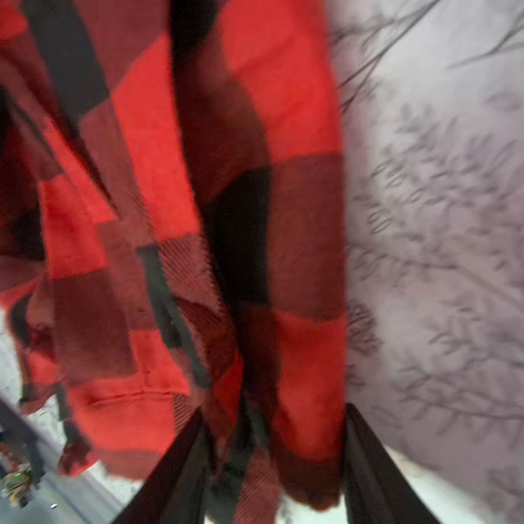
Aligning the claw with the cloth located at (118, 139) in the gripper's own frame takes 45mm left and 77mm up.
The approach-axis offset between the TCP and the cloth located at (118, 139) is 30mm.
